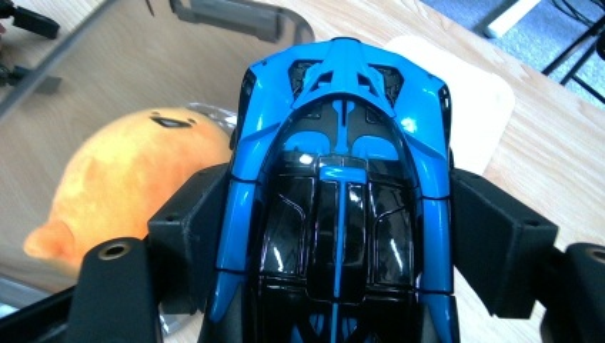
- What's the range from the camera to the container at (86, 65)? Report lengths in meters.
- 0.372 m
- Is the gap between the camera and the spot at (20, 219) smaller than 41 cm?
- Yes
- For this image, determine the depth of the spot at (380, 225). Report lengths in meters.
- 0.083 m
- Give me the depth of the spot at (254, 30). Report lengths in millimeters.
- 257 mm
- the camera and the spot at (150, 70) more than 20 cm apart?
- Yes
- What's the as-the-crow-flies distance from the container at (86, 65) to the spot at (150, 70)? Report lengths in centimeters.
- 7.9 cm
